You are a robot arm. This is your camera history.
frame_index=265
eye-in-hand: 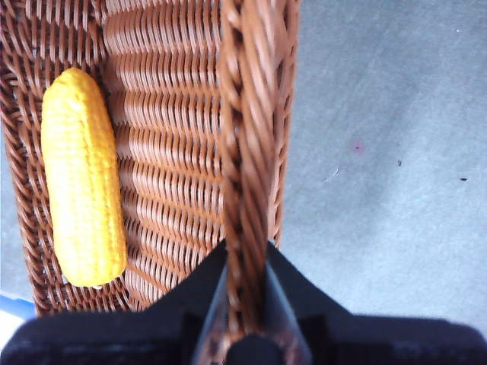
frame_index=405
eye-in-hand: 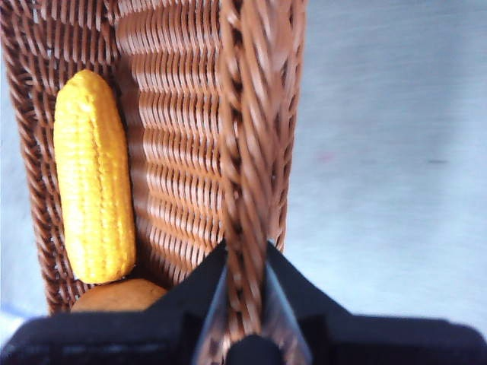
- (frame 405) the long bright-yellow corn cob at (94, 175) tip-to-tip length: 134 mm
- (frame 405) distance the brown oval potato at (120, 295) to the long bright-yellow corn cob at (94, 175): 76 mm
